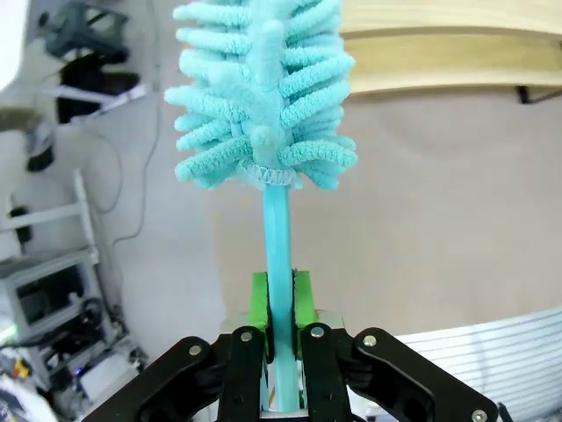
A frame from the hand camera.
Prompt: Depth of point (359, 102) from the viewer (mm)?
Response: 488

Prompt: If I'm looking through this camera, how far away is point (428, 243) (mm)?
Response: 501

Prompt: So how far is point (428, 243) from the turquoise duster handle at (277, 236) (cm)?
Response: 45.9

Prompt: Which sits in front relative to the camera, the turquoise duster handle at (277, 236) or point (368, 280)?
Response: turquoise duster handle at (277, 236)

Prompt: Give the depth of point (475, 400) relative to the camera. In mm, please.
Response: 71

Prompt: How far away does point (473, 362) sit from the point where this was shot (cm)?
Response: 64.8

